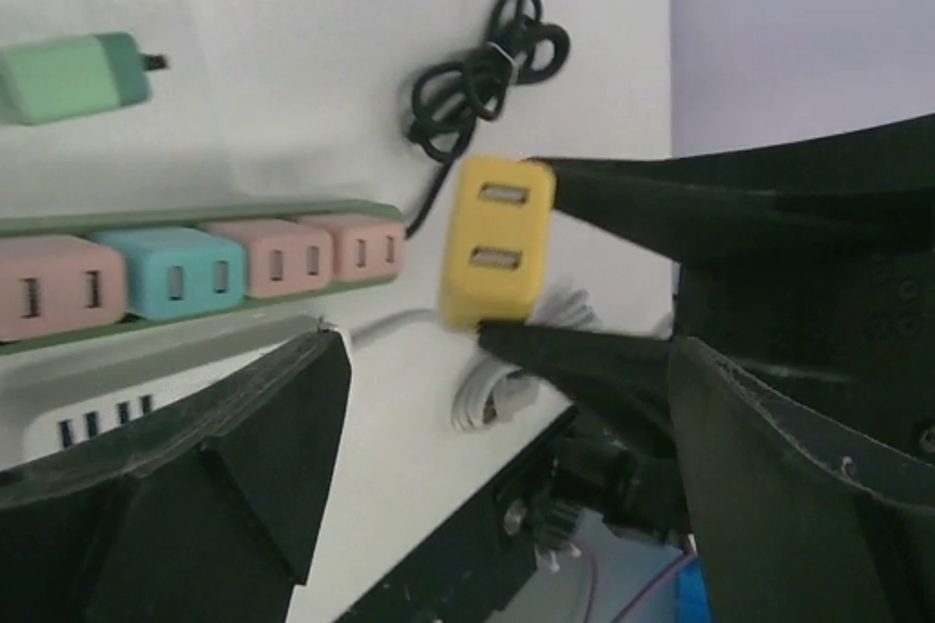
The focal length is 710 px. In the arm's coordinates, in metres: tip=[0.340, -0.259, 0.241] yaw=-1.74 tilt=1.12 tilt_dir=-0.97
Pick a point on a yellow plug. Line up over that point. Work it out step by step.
Yellow plug: pixel (497, 232)
Where the gripper would land: (125, 254)
Gap right in the picture ≈ 0.031 m
Gap up in the picture ≈ 0.017 m
Picture right, in the arm's axes = (cos(yaw), sin(yaw)) = (cos(-1.74), sin(-1.74)) = (-0.168, -0.986)
Picture up, in the arm's axes = (-sin(yaw), cos(yaw)) = (0.986, -0.168)
Move = gap right × picture right + gap up × picture up = 0.031 × (-0.168, -0.986) + 0.017 × (0.986, -0.168) = (0.012, -0.033) m
Goal = tip + move = (0.340, -0.259) + (0.012, -0.033) = (0.352, -0.292) m
Length of the move = √(0.012² + (-0.033)²) = 0.035 m
Lined up to begin with (within 0.02 m)? 0.035 ≥ 0.02, so no
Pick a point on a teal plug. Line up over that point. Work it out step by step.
Teal plug: pixel (67, 78)
Where the gripper would land: (125, 254)
Gap right in the picture ≈ 0.002 m
Gap up in the picture ≈ 0.059 m
Picture right, in the arm's axes = (cos(yaw), sin(yaw)) = (cos(-1.74), sin(-1.74)) = (-0.168, -0.986)
Picture up, in the arm's axes = (-sin(yaw), cos(yaw)) = (0.986, -0.168)
Move = gap right × picture right + gap up × picture up = 0.002 × (-0.168, -0.986) + 0.059 × (0.986, -0.168) = (0.058, -0.012) m
Goal = tip + move = (0.340, -0.259) + (0.058, -0.012) = (0.398, -0.271) m
Length of the move = √(0.058² + (-0.012)²) = 0.059 m
Lined up to begin with (within 0.02 m)? 0.059 ≥ 0.02, so no
